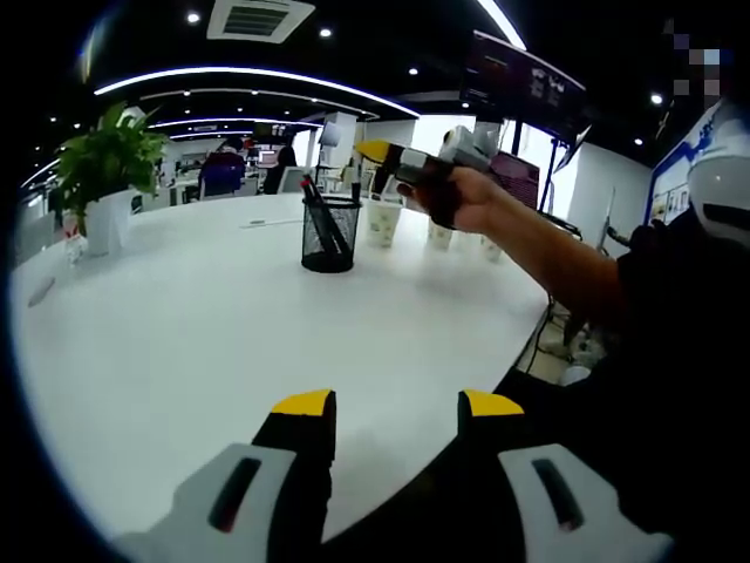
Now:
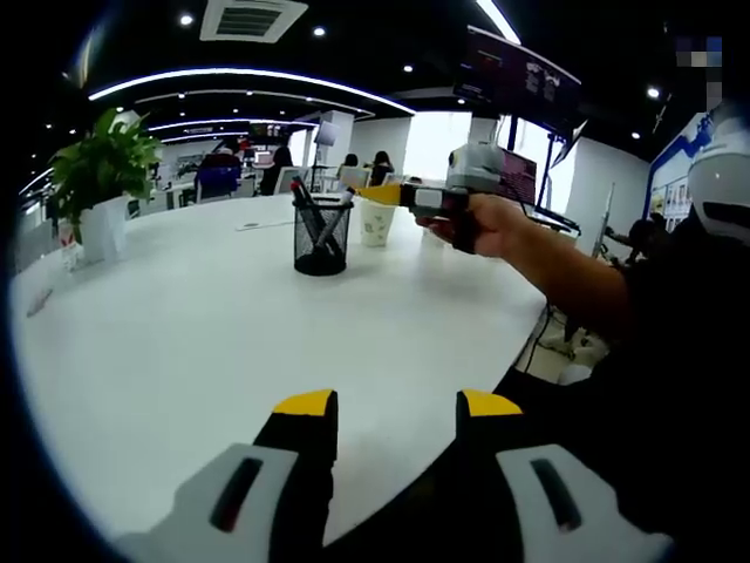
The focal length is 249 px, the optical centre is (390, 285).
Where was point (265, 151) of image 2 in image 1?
[269, 151]
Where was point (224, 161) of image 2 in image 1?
[228, 159]
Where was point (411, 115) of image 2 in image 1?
[416, 118]
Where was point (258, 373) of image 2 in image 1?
[267, 364]
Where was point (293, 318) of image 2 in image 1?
[301, 312]
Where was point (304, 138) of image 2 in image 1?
[307, 139]
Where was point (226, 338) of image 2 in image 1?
[235, 330]
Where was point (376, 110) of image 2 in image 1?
[381, 113]
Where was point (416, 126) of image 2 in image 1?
[420, 128]
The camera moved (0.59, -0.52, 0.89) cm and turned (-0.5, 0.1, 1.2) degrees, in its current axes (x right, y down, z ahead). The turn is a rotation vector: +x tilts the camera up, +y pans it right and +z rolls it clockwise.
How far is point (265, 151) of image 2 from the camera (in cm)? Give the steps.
In image 1: (269, 151)
Lens distortion: too large to triangulate
Depth ≈ 285.3 cm
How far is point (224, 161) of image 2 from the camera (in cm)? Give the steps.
In image 1: (228, 159)
Lens distortion: too large to triangulate
Depth ≈ 190.3 cm
